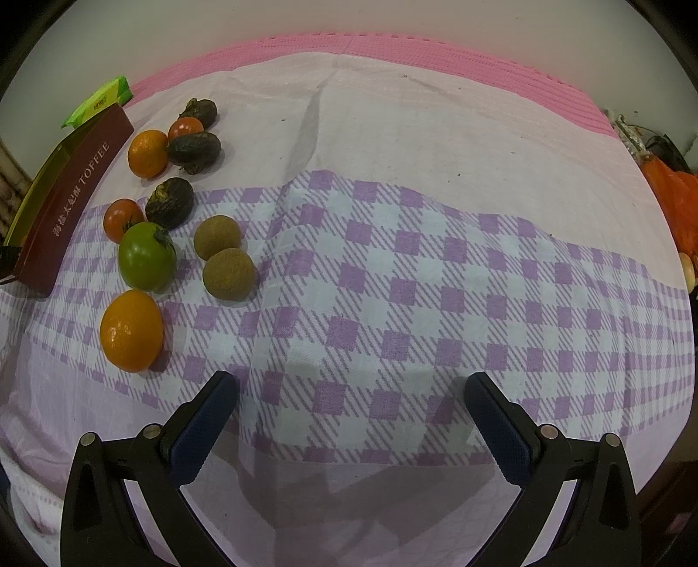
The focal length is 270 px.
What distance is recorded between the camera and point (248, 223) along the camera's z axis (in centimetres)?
14.1

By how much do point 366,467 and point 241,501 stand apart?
0.062 meters

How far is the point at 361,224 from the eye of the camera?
13.4 centimetres

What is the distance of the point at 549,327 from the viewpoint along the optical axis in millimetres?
120

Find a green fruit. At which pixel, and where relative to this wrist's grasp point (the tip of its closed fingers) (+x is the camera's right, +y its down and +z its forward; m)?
(146,256), offset (-0.102, -0.056, -0.025)

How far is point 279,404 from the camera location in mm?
92

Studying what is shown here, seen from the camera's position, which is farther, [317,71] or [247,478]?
[317,71]

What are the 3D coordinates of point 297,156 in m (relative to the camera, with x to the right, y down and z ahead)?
(-0.034, -0.089, 0.153)

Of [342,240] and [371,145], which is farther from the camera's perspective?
[371,145]

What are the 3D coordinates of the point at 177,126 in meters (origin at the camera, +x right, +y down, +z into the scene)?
(-0.136, -0.134, 0.147)

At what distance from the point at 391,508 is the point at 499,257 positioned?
0.456 ft

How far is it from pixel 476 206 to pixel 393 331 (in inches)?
3.77

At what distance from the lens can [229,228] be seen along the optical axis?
0.119m

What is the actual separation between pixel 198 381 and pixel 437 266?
5.19 inches

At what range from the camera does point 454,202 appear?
146mm

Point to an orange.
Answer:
(131, 330)

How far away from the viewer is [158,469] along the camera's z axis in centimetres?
4.4

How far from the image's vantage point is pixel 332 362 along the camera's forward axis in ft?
0.338

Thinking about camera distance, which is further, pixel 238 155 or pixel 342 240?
pixel 238 155
